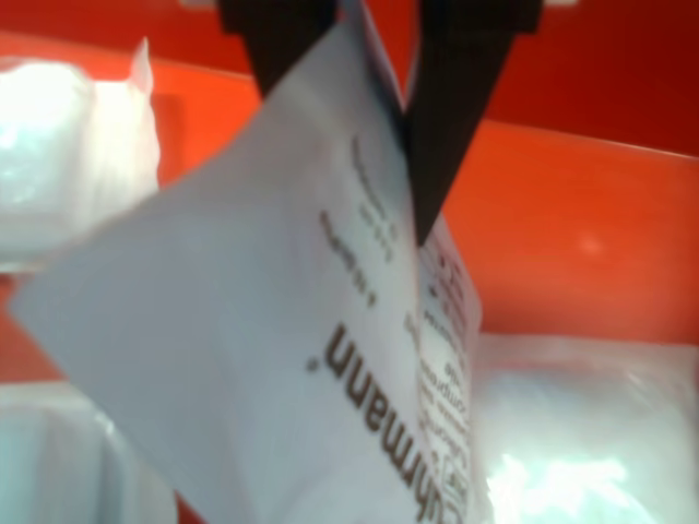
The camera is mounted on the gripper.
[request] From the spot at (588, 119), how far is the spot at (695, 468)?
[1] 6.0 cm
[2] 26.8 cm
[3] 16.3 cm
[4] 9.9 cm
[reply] [4] 9.9 cm
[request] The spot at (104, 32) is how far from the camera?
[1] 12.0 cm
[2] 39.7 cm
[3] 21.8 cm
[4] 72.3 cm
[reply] [3] 21.8 cm
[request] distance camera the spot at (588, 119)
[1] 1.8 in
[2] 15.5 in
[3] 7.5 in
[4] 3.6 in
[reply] [3] 7.5 in
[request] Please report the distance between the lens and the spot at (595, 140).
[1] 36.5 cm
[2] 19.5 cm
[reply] [2] 19.5 cm
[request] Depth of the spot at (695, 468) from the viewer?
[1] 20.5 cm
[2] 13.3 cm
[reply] [2] 13.3 cm
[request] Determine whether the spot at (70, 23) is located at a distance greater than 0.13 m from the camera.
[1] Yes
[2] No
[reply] [1] Yes
